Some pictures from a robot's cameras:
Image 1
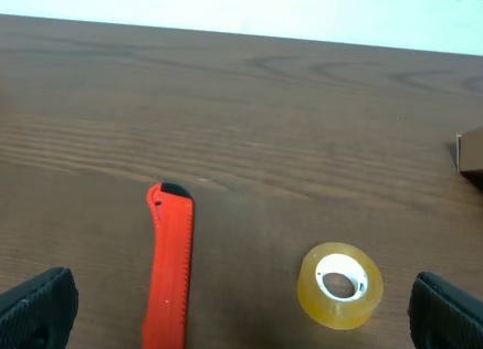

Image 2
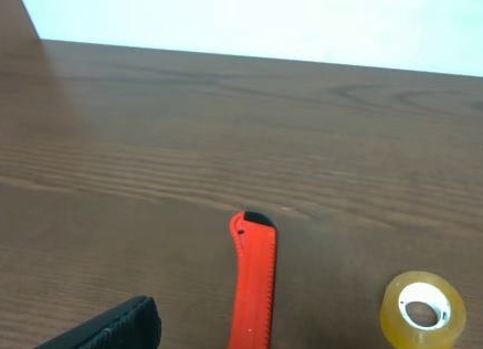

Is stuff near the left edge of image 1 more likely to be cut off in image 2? no
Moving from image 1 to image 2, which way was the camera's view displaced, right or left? left
